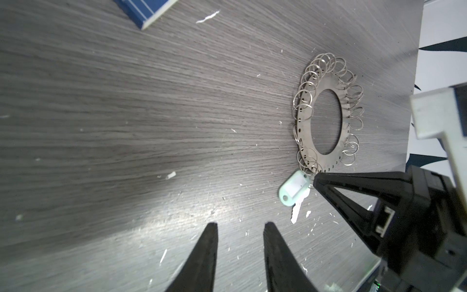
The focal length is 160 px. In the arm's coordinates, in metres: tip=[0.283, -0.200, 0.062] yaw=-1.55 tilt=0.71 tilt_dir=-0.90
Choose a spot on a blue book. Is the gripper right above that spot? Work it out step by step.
Blue book: pixel (143, 11)
Spot straight below the gripper: (203, 202)
Error right in the image ≈ -0.040 m
Error up in the image ≈ 0.121 m
Image right, in the arm's axes = (cos(yaw), sin(yaw)) = (cos(-1.55), sin(-1.55)) = (0.021, -1.000)
Image up, in the arm's axes = (-sin(yaw), cos(yaw)) = (1.000, 0.021)
Move = error right × image right + error up × image up = -0.040 × (0.021, -1.000) + 0.121 × (1.000, 0.021) = (0.120, 0.043) m
New position = tip + move = (0.283, -0.200) + (0.120, 0.043) = (0.403, -0.157) m
Length of the move = √(0.120² + 0.043²) = 0.127 m
Lined up (within 0.02 m)? 0.127 ≥ 0.02, so no
